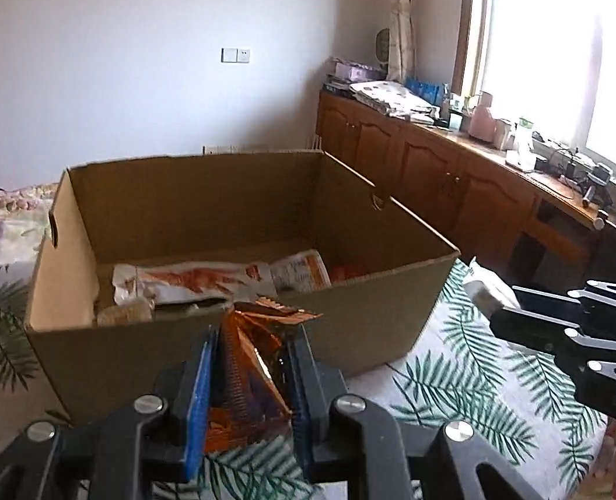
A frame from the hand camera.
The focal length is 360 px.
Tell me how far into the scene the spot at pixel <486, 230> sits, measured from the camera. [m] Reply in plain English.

From the lens, the spot at pixel <486, 230> is about 1.353 m away.

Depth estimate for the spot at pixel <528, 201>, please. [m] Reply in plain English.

The depth of the spot at pixel <528, 201> is 1.147 m.

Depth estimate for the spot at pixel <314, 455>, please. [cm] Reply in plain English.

In this image, the depth of the spot at pixel <314, 455> is roughly 6.8 cm.

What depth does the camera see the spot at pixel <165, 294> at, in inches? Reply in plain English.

The spot at pixel <165, 294> has a depth from the camera of 13.0 in.

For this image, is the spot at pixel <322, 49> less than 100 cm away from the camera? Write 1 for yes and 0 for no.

0

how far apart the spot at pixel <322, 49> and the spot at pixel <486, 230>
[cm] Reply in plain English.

Between the spot at pixel <322, 49> and the spot at pixel <486, 230>, the distance is 150.3 cm.

